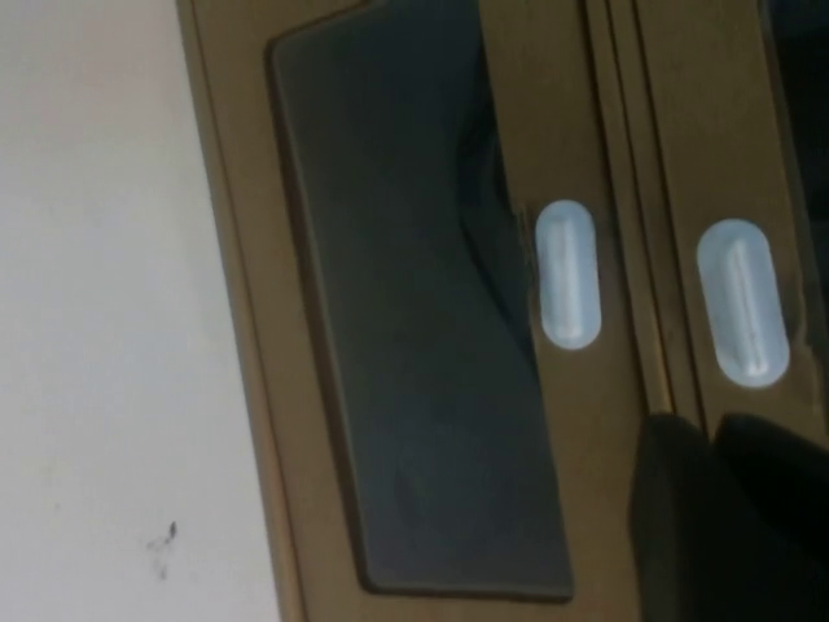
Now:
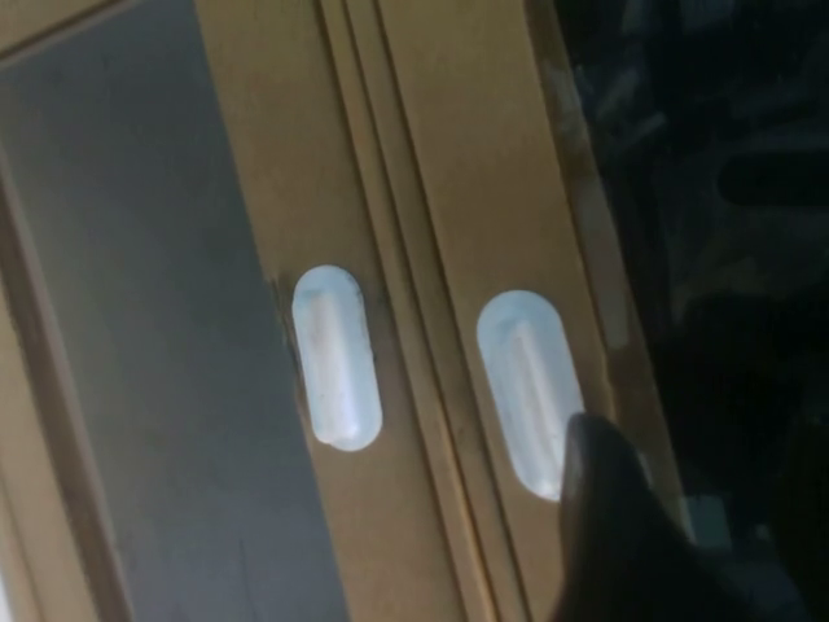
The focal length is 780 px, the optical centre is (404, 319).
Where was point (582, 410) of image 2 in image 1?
[781, 315]
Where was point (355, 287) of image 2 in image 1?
[589, 218]
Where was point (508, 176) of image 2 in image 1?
[733, 131]
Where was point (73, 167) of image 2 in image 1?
[348, 122]
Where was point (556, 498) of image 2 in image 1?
[752, 385]
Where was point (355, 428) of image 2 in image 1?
[578, 330]
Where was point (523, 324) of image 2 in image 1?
[739, 245]
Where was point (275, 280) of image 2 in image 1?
[522, 211]
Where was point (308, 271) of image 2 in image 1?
[551, 204]
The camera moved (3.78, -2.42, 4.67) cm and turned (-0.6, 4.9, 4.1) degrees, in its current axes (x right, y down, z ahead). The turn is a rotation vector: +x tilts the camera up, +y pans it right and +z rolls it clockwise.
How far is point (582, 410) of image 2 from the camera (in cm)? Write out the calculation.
Match in image 1: (781, 315)
Lens distortion: small
With the camera's turn undone = (781, 315) rotated by (0.6, -4.9, -4.1) degrees = (700, 283)
Shift in y = 283 - 410 = -127 px
Pixels from centre = 283 - 319 = -36 px
Depth = (focal length * move down - pixels from centre * move ahead) / shift = (780 * (-2.42) - (-36) * 4.67) / (-127) = (-1887.6 - (-168.12)) / (-127) = -1719.48 / (-127) = 13.5 cm
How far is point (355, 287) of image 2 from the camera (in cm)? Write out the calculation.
Match in image 1: (589, 218)
Lens distortion: small
With the camera's turn undone = (589, 218) rotated by (0.6, -4.9, -4.1) degrees = (512, 201)
Shift in x = 512 - 355 = 157 px
Pixels from centre = 512 - 404 = 108 px
Depth = (focal length * move right - pixels from centre * move ahead) / shift = (780 * 3.78 - 108 * 4.67) / 157 = (2948.4 - 504.36) / 157 = 2444.04 / 157 = 15.6 cm
